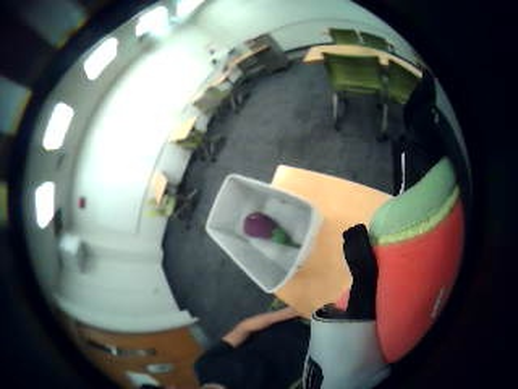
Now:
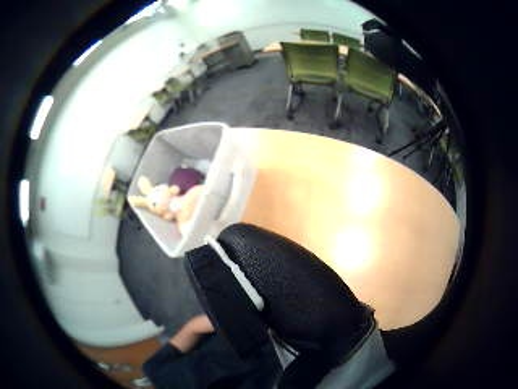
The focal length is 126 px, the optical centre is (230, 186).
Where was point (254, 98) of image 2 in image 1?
[298, 105]
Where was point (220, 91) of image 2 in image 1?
[262, 98]
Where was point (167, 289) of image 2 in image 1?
[207, 286]
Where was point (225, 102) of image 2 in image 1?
[269, 110]
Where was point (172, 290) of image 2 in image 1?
[212, 288]
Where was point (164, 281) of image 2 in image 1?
[205, 278]
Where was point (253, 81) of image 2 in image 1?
[294, 86]
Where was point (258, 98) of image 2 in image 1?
[301, 105]
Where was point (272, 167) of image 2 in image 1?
[321, 210]
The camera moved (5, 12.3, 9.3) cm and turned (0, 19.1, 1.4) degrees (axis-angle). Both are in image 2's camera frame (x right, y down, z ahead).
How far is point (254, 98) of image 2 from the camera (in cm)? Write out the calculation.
In image 1: (298, 105)
Lens distortion: too large to triangulate
Depth by eye ≈ 156.8 cm
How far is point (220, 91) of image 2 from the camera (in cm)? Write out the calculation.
In image 1: (262, 98)
Lens distortion: too large to triangulate
Depth by eye ≈ 202.6 cm
